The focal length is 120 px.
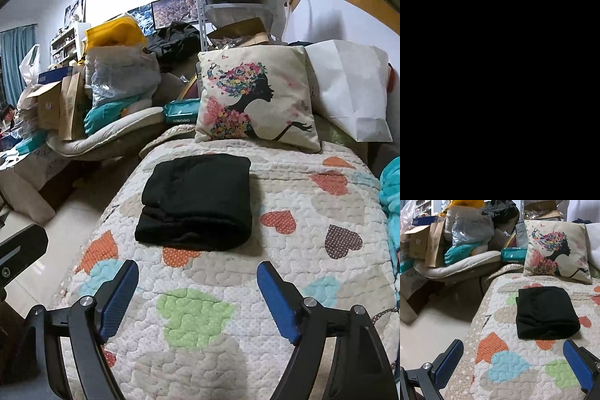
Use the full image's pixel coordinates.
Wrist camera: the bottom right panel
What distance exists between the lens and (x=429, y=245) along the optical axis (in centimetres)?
68.1

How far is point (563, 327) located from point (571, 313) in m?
0.046

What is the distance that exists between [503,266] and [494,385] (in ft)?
2.050

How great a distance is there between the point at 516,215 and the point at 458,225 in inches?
23.19

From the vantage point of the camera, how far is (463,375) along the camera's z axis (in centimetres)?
23.2

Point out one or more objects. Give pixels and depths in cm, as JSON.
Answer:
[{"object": "black pants", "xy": [545, 313], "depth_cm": 30.2}, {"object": "heart-patterned quilt", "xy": [523, 368], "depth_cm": 23.2}]

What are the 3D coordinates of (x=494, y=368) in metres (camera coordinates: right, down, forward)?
(-0.015, 0.157, 0.239)

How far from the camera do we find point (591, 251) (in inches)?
20.23

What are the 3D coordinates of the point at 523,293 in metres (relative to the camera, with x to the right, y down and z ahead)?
(0.078, -0.023, 0.377)

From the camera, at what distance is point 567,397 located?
0.495 feet

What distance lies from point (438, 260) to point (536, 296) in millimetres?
691

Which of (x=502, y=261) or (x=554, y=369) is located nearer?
(x=554, y=369)

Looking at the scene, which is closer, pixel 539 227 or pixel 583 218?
pixel 539 227

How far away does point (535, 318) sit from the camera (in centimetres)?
30.4

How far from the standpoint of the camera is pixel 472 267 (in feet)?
2.072

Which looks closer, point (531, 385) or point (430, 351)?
point (531, 385)

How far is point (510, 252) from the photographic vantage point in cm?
68.5

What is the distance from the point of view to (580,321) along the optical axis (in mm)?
329
